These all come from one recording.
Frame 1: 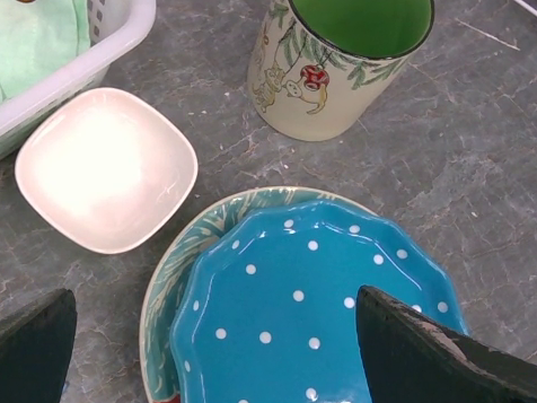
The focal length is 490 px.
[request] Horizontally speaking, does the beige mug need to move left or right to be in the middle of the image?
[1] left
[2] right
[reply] [1]
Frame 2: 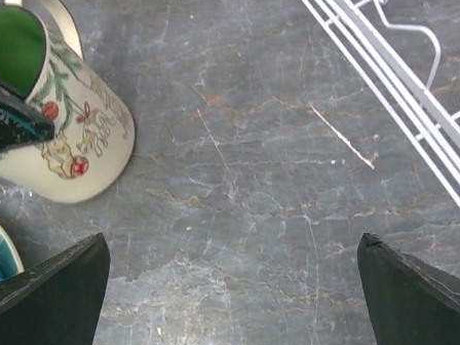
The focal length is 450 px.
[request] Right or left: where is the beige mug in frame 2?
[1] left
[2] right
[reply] [1]
